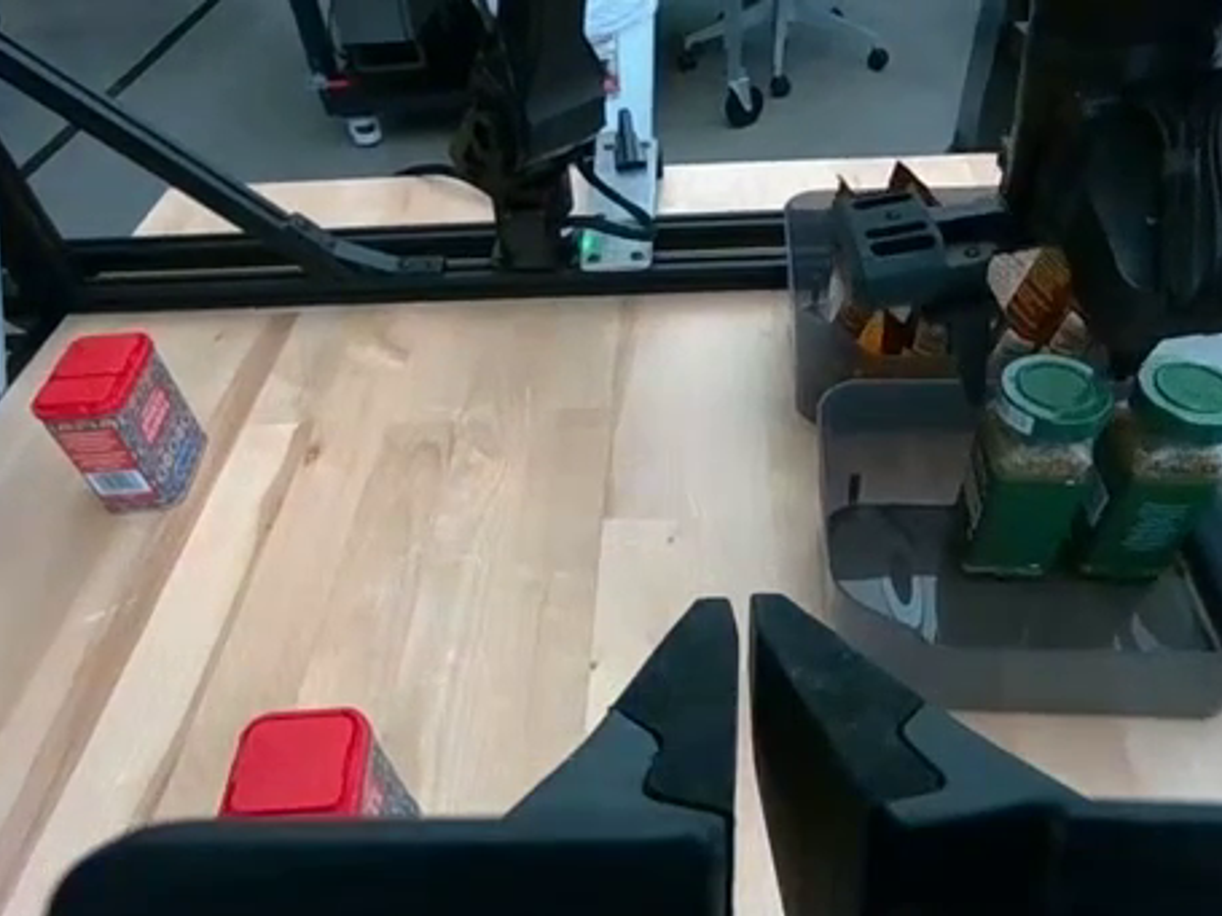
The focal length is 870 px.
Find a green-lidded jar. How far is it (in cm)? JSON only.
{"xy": [1032, 455], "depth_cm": 37.5}
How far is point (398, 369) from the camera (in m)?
0.585
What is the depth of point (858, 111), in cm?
268.6
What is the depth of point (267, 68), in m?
3.054
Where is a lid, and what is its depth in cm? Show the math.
Location: (1056, 398)
Opposite edges: (1001, 393), (1111, 403)
Apparent span = √((1111 − 1001)² + (403 − 393)²) = 110 px
Actual span ≈ 4.5 cm
Depth = focal length × actual span ÷ apparent span = 870 × 4.5 ÷ 110 = 35.6 cm
